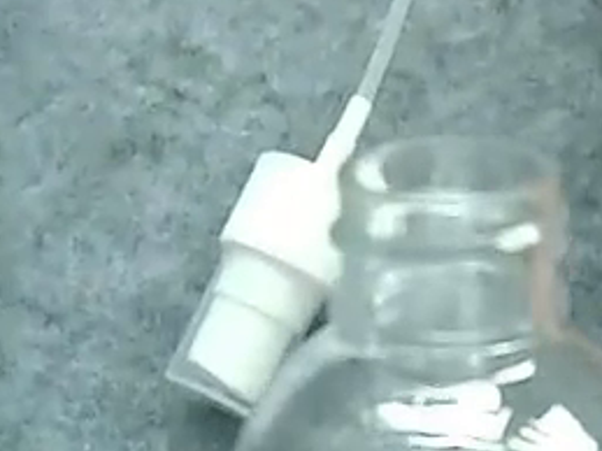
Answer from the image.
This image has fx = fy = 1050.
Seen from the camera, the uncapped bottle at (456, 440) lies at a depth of 0.09 m.
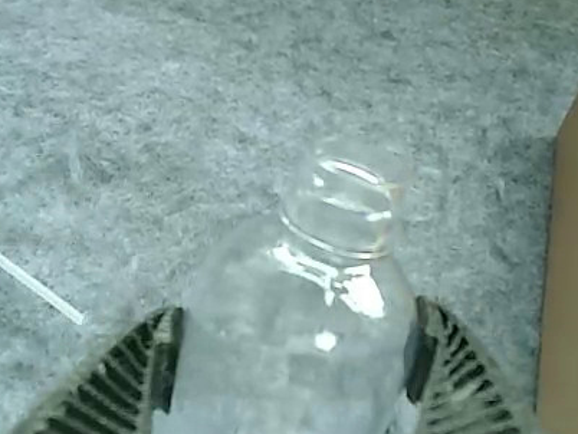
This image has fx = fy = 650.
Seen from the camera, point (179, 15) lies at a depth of 0.28 m.
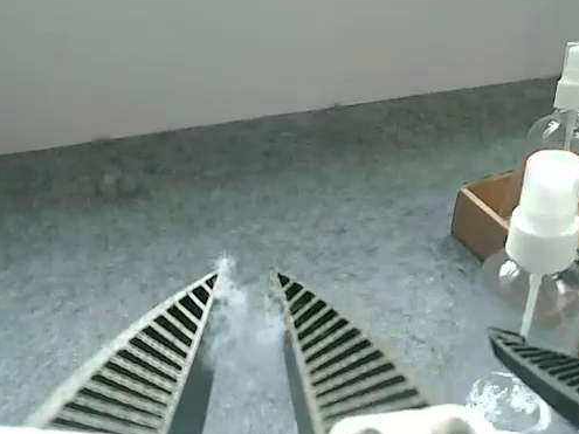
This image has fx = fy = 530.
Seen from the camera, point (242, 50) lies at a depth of 0.50 m.
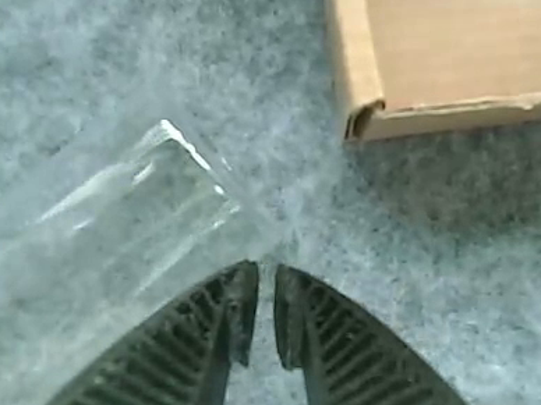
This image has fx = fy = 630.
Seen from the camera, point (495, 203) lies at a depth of 0.14 m.
